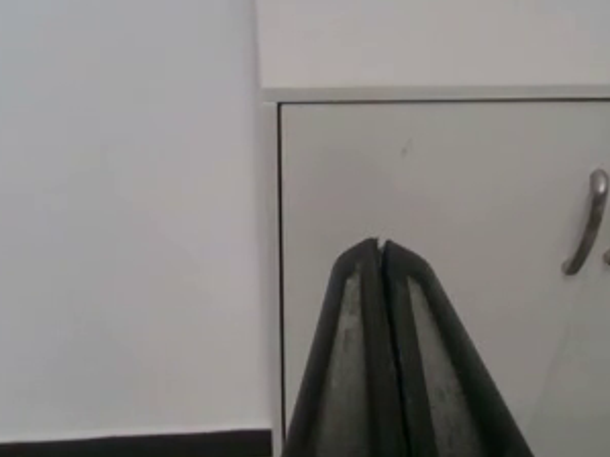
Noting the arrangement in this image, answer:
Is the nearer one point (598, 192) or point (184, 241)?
point (598, 192)

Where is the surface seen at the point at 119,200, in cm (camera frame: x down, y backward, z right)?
(-2.9, -75.3, -20.6)

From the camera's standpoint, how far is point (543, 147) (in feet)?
1.42

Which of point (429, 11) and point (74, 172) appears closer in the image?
point (429, 11)

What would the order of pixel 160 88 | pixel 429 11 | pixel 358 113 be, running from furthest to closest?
pixel 160 88 → pixel 429 11 → pixel 358 113

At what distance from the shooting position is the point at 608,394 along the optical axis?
607 millimetres

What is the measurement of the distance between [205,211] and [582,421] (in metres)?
0.46

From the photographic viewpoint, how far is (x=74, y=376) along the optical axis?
35.68 inches

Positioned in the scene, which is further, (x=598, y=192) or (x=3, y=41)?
(x=3, y=41)

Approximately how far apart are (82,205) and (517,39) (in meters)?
0.50

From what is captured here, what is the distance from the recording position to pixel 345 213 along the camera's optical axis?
443 millimetres

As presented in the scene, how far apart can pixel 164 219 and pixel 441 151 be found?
1.396 ft

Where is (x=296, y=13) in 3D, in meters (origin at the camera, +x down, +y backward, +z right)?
(-0.160, -0.513, -0.006)

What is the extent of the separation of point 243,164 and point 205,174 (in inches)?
1.75

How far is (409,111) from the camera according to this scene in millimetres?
406

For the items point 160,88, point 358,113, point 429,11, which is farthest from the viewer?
point 160,88

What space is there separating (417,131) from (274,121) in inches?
3.51

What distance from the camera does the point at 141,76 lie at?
676mm

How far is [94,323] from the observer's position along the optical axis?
853 millimetres

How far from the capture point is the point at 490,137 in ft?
1.40

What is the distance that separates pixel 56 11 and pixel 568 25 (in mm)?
447

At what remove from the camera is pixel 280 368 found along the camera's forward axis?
1.696 feet

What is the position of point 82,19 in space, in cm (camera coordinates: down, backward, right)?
(-19.3, -64.3, -20.6)
